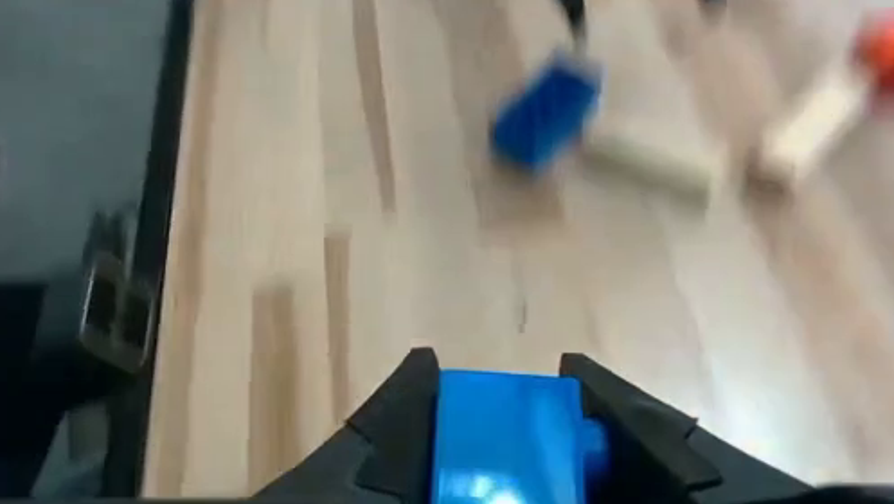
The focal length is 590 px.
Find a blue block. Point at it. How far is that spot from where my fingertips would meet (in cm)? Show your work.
Where the fingertips would meet: pixel (506, 372), depth ≈ 10.9 cm
Blue block: pixel (544, 117), depth ≈ 32.3 cm
Forward = object depth - fingertip depth = 32.3 - 10.9 = 21.4 cm
Right of the fingertips ≈ 4.1 cm
Down from the fingertips ≈ -10.4 cm
Straight-line distance = √(forward² + right² + down²) = √(21.4² + 4.1² + (-10.4)²) = 24.1 cm
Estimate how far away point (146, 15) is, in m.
0.47
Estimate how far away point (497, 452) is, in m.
0.07
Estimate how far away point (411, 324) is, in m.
0.30
